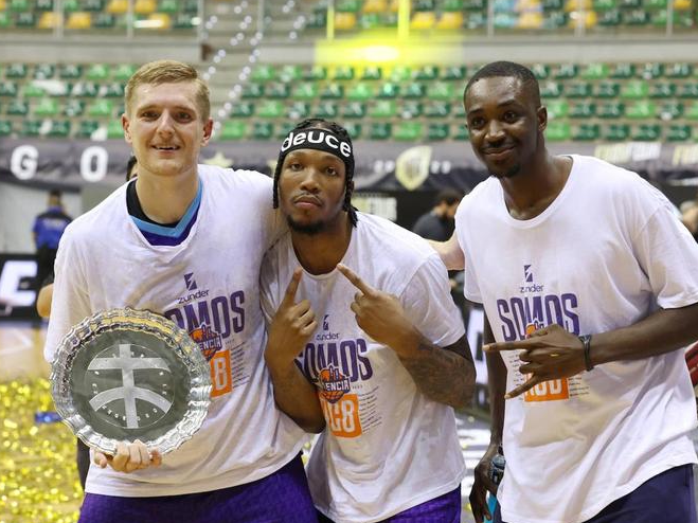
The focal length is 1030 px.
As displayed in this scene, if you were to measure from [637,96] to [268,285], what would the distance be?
14602 millimetres

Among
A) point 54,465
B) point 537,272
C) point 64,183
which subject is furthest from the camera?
point 64,183

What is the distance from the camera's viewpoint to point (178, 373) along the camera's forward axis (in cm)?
271

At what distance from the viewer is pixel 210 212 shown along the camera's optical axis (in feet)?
9.43

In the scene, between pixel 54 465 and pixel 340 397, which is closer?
pixel 340 397

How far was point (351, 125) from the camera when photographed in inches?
665

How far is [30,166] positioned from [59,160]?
19.0 inches

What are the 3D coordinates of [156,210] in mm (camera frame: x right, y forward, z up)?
(-529, 2839, 141)

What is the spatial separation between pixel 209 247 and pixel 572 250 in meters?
0.97

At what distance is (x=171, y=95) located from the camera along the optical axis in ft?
9.07

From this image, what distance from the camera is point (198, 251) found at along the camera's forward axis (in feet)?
9.20

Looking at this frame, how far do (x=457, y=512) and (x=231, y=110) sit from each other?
1524 cm

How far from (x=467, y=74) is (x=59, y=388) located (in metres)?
14.9

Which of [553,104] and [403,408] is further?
[553,104]

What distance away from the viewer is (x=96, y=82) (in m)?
18.5

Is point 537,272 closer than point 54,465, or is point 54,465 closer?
point 537,272

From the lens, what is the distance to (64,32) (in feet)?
62.6

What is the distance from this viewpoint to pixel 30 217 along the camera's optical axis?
577 inches

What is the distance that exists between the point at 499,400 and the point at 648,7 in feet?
49.8

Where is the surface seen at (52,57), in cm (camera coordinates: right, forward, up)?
(-538, 1879, 370)

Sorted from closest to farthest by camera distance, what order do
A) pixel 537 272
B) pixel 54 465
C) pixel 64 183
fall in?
1. pixel 537 272
2. pixel 54 465
3. pixel 64 183

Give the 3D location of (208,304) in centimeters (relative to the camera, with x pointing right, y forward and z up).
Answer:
(-38, 280, -12)

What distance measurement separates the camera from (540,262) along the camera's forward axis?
2.59 m
